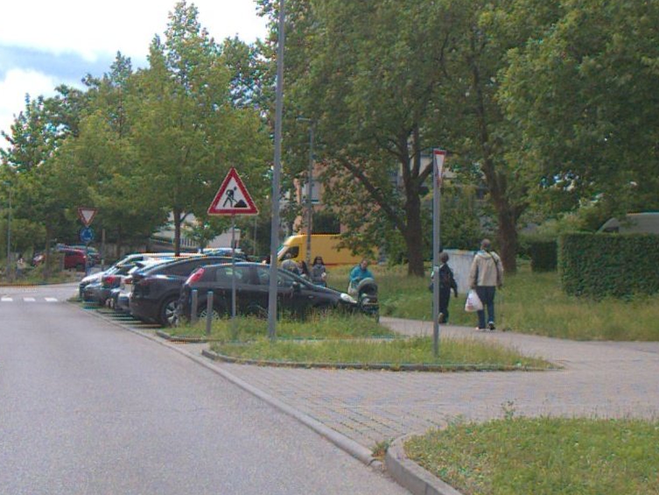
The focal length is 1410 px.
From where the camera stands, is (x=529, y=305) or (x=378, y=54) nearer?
(x=529, y=305)

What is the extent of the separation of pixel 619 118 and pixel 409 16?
45.0ft

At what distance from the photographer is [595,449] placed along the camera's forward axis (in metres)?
9.89

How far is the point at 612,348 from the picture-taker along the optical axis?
24051 millimetres

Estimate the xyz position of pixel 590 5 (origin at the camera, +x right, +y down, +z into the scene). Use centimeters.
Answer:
(616, -548, 3463)

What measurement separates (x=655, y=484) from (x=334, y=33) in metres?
45.6

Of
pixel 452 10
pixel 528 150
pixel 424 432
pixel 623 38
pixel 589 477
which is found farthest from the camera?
pixel 452 10

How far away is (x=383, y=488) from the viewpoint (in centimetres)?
943

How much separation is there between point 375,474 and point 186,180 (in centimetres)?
3289

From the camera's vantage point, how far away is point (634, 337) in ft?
85.6

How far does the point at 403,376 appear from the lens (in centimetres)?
1876

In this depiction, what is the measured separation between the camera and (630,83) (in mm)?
34312

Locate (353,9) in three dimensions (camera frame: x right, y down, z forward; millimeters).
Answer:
(852, -8472, 53188)

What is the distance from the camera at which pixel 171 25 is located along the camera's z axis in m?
44.7

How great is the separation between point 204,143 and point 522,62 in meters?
11.3

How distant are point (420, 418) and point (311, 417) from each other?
99cm

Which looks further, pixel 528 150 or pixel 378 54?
pixel 378 54

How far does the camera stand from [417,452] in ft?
33.2

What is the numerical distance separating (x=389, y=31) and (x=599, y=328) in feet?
88.1

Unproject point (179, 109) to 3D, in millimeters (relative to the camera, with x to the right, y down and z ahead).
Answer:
(-4590, -4055, 43330)

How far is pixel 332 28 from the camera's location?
2127 inches

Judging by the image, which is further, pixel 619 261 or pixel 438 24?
pixel 438 24

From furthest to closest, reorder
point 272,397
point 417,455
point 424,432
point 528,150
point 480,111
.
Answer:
point 480,111 → point 528,150 → point 272,397 → point 424,432 → point 417,455
